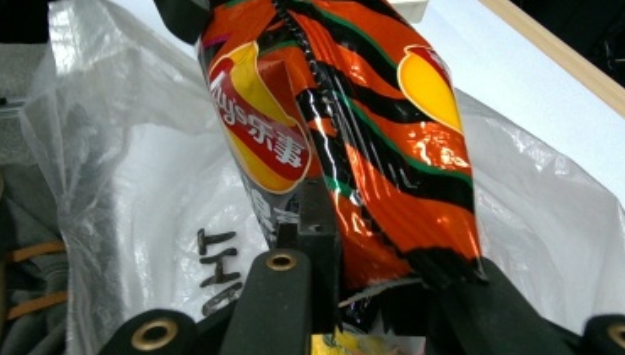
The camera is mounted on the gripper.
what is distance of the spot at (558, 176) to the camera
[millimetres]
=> The depth at the spot at (558, 176) is 328 millimetres.
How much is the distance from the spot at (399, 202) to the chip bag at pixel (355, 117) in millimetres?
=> Going straight from the spot at (399, 202) to the chip bag at pixel (355, 117) covers 20 millimetres.
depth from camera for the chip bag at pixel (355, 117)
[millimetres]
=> The distance between the lens and the chip bag at pixel (355, 117) is 78 millimetres.
